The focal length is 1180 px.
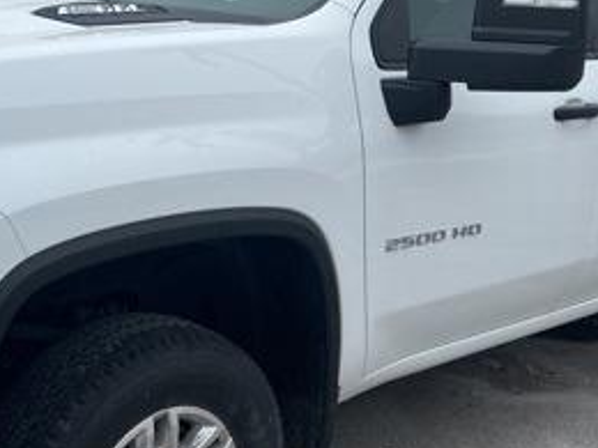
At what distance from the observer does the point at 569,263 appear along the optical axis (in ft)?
12.7

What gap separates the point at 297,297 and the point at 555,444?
5.52 feet

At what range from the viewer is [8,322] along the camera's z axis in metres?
2.33

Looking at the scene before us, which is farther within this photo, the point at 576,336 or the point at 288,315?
the point at 576,336

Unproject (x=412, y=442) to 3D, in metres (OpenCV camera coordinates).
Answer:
(0.40, 0.77, 4.28)

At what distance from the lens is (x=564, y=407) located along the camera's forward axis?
4721 mm

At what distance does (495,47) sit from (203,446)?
1.18 m

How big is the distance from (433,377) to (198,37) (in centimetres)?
255

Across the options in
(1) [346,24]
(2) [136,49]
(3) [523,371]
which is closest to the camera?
(2) [136,49]

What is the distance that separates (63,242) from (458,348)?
160 cm

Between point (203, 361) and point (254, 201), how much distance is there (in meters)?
0.39

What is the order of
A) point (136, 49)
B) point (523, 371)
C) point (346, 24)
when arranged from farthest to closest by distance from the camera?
point (523, 371) > point (346, 24) > point (136, 49)

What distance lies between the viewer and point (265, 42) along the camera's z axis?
9.27 ft

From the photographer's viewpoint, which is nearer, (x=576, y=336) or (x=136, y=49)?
(x=136, y=49)

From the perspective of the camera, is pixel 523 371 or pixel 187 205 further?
pixel 523 371

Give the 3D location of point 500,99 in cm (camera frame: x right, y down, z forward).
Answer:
(58, -36, 343)

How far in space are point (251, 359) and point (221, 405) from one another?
11.5 inches

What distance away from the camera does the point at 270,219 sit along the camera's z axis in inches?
109

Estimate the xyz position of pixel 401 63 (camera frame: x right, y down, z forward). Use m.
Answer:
(0.27, -0.43, 3.14)

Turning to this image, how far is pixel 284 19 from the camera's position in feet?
9.98

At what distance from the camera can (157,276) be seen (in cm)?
295

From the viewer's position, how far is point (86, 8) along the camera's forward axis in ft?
9.90

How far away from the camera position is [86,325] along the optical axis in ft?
8.97
